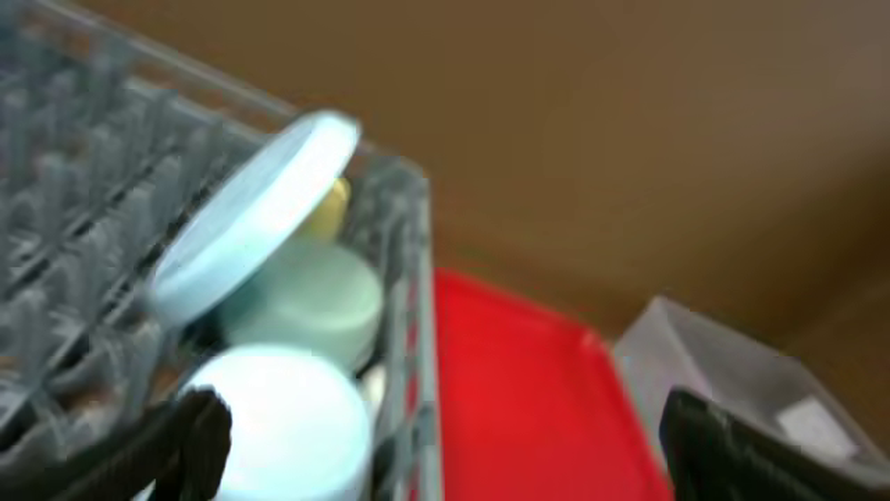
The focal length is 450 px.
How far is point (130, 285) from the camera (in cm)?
33.5
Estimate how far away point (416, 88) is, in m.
0.599
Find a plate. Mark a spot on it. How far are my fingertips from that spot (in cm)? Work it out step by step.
Where the fingertips would meet: at (442, 412), depth ≈ 9.5 cm
Plate: at (257, 209), depth ≈ 23.8 cm
Ahead = object depth - fingertip depth = 23.8 - 9.5 = 14.3 cm
Right of the fingertips ≈ -9.9 cm
Down from the fingertips ≈ -5.6 cm
Total distance = √(ahead² + right² + down²) = √(14.3² + (-9.9)² + (-5.6)²) = 18.3 cm
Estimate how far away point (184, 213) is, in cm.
42.0
